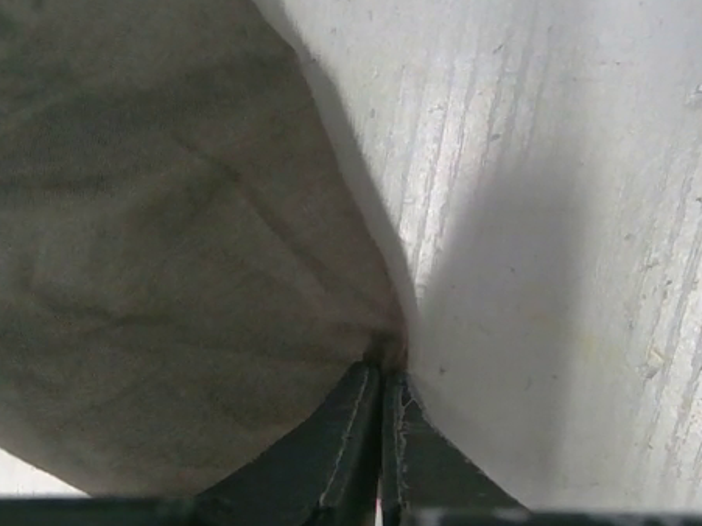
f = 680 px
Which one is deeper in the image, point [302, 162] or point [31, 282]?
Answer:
Point [31, 282]
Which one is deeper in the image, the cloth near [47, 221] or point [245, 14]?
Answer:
The cloth near [47, 221]
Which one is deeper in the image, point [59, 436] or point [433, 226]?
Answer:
Point [59, 436]
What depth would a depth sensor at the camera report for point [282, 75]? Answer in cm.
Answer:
Around 13.9 centimeters
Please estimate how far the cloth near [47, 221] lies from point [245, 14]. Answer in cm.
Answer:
Around 6.6 centimeters
